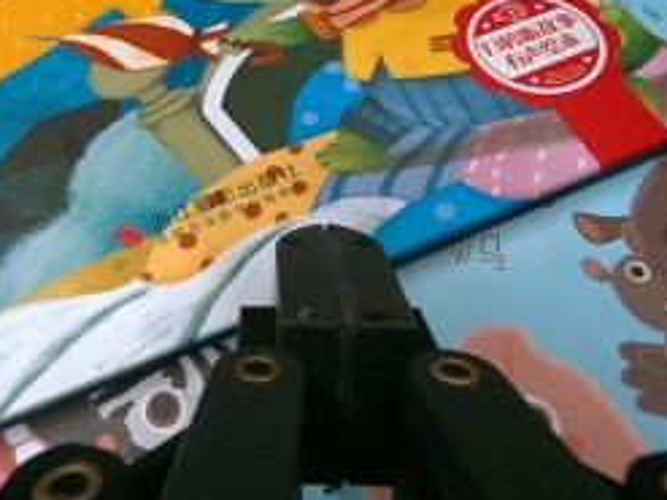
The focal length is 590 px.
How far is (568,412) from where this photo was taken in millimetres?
108

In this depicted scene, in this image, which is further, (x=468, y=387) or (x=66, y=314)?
(x=66, y=314)

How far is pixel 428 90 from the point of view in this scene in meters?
0.121

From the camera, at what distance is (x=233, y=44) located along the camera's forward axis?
132mm

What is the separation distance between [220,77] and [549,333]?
85 mm

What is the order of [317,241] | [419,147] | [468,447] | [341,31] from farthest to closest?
1. [341,31]
2. [419,147]
3. [317,241]
4. [468,447]

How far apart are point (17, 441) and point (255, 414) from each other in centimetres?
5.1

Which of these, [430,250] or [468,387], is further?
[430,250]

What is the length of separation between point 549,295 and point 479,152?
0.102 feet

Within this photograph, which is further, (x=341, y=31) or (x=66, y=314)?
(x=341, y=31)

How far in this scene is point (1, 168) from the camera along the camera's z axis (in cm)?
11.1

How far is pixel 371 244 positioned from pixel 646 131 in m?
0.076

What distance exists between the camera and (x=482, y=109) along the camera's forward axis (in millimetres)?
117

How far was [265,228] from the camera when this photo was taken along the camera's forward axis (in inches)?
3.97

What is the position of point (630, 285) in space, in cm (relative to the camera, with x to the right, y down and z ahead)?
(5.6, 0.7, 11.9)

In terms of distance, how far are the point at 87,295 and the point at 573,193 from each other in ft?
0.323

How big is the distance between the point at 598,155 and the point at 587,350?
4.1 centimetres

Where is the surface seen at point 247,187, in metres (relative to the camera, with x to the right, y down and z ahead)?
(-0.016, -0.011, 0.106)

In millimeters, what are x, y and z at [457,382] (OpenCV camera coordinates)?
(13, 14, 67)

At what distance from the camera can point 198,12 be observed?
141mm

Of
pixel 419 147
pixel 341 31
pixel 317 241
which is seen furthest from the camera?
pixel 341 31

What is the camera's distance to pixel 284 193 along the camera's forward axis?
105 mm

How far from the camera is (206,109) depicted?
0.393 ft
